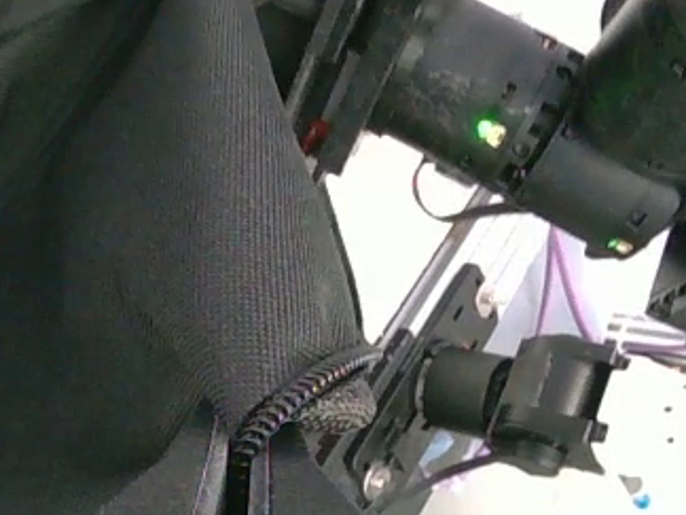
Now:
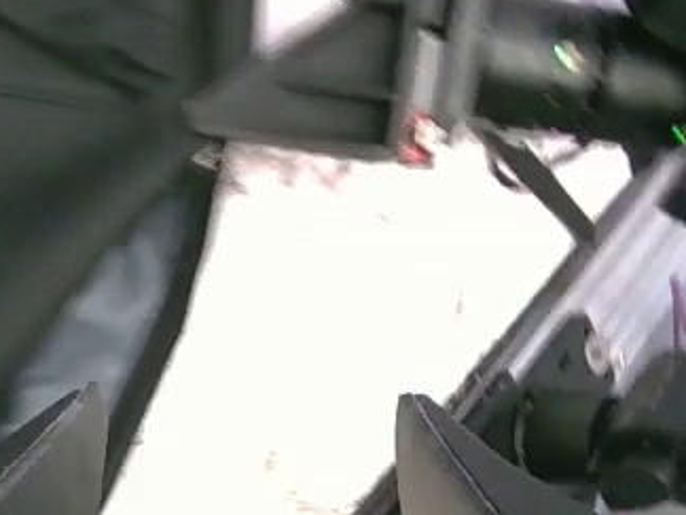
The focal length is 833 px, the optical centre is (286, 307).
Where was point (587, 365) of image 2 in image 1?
[477, 311]
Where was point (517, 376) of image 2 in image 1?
[417, 330]
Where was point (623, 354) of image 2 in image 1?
[505, 294]
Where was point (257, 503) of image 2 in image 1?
hidden
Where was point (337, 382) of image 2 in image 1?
hidden
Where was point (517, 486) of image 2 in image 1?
on the gripper
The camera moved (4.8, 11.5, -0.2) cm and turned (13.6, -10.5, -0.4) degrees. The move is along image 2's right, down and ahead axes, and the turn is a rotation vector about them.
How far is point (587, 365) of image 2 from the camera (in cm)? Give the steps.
In image 1: (477, 311)
Lens distortion: small
Without the rotation = (477, 311) rotated by (-13.6, 10.5, 0.4) degrees = (656, 522)
Parallax in y = 522 − 365 = 157 px
Pixels from centre = 522 − 307 = 215 px
Depth = (focal length × move down − pixels from centre × move ahead) / parallax = (833 × 11.5 − 215 × (-0.2)) / 157 = (9579.5 − (-43)) / 157 = 9622.5 / 157 = 61.3 cm
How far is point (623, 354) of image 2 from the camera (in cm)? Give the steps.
In image 1: (505, 294)
Lens distortion: small
Without the rotation = (505, 294) rotated by (-13.6, 10.5, 0.4) degrees = (687, 504)
Parallax in y = 504 − 354 = 150 px
Pixels from centre = 504 − 307 = 197 px
Depth = (focal length × move down − pixels from centre × move ahead) / parallax = (833 × 11.5 − 197 × (-0.2)) / 150 = (9579.5 − (-39.4)) / 150 = 9618.9 / 150 = 64.1 cm
